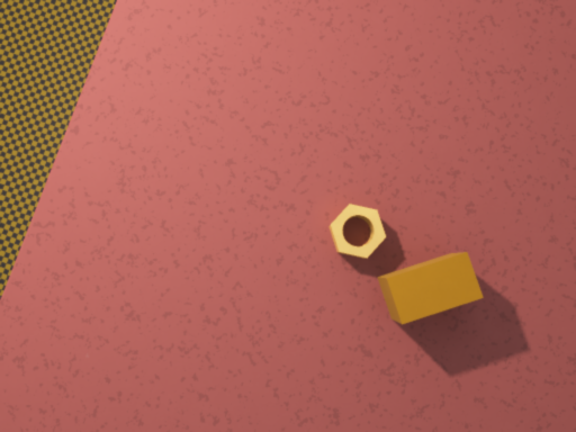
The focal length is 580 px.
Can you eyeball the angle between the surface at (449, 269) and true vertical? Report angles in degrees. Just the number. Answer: 90
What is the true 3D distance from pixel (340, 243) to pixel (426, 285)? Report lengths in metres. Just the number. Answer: 0.061
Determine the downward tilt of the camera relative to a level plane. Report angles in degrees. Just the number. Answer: 85
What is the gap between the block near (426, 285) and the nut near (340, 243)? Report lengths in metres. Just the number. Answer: 0.016
